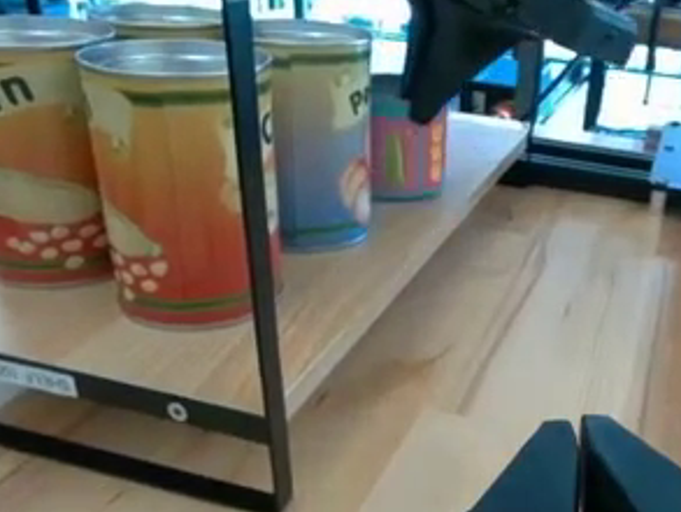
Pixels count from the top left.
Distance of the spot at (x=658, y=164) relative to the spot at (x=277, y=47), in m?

0.375m.

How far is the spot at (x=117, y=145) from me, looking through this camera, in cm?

29.3cm.

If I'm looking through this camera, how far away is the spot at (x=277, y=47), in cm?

34.3cm.

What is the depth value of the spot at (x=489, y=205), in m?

0.565m.

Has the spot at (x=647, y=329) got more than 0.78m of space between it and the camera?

No.

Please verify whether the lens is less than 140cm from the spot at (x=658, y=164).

Yes.

